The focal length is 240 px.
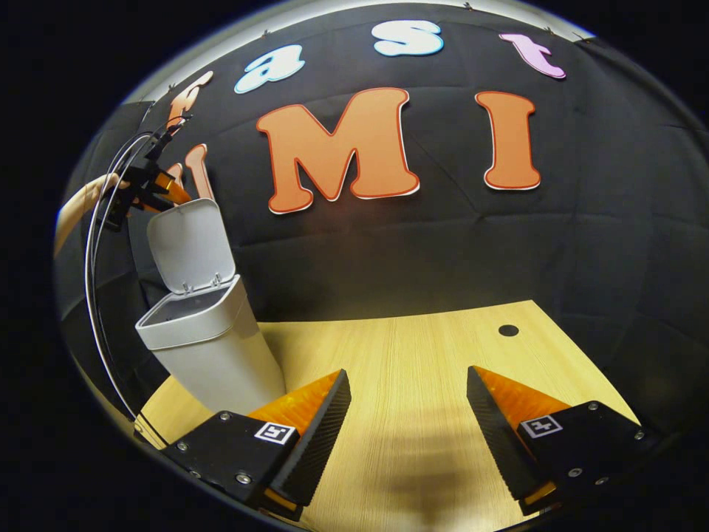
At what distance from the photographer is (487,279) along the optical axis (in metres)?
0.513

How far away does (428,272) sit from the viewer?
530mm

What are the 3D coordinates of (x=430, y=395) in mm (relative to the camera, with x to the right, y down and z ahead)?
(132, 281, 371)

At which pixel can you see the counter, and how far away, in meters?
[405,355], 0.493 meters

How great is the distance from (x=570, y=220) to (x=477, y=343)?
0.424 metres

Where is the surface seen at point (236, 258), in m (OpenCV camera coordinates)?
(-0.328, -0.026, 0.597)

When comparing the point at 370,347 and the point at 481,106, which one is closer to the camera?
the point at 481,106

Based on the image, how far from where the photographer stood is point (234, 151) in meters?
0.463

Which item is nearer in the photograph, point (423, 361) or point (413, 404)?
point (413, 404)

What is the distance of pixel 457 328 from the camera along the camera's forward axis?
0.529 metres

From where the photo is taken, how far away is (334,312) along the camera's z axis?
2.076 feet

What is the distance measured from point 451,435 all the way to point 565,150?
712 millimetres

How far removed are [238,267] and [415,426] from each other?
23.79 inches

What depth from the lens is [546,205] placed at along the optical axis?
39.2cm

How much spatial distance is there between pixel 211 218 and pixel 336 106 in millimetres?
346

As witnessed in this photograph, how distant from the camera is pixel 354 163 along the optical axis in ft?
1.416

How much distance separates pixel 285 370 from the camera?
516 millimetres
